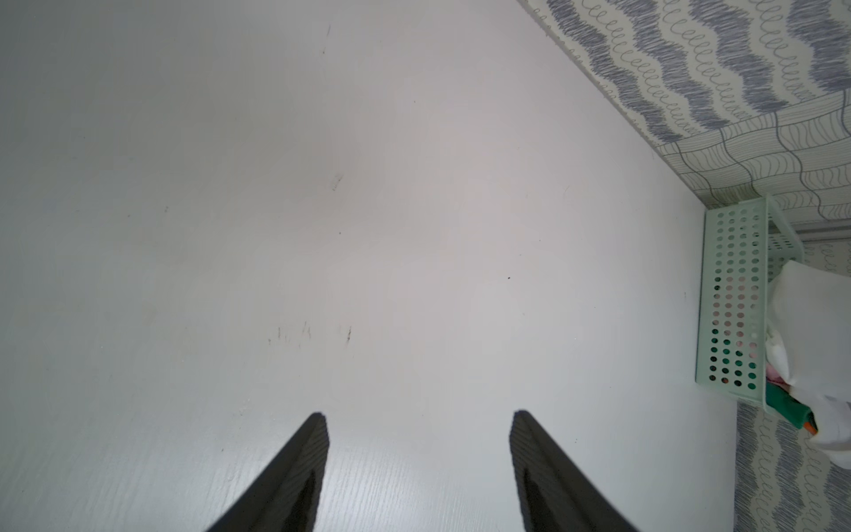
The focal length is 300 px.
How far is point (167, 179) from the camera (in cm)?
17.8
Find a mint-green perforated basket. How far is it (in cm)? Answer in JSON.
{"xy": [751, 240], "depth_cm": 50.2}
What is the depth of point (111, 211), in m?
0.165
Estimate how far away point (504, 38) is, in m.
0.327
